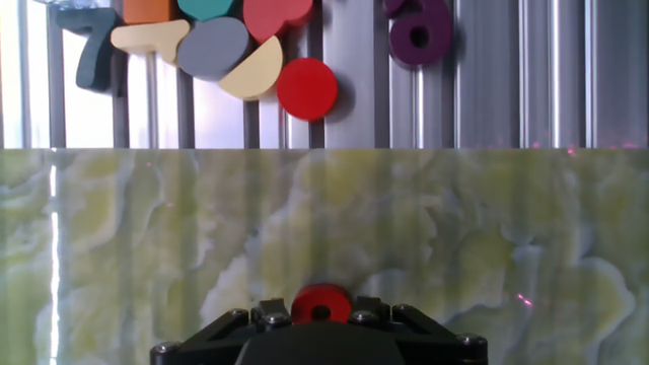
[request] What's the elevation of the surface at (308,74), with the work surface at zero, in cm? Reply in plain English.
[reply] Relative to the work surface, the height of the surface at (308,74) is 1.7 centimeters.
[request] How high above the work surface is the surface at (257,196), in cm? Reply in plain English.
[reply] Relative to the work surface, the height of the surface at (257,196) is 0.0 centimeters.
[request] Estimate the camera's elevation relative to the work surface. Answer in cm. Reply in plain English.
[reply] The camera is 26.7 centimeters above the work surface.
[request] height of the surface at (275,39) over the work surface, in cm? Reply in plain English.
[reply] Relative to the work surface, the height of the surface at (275,39) is 1.6 centimeters.
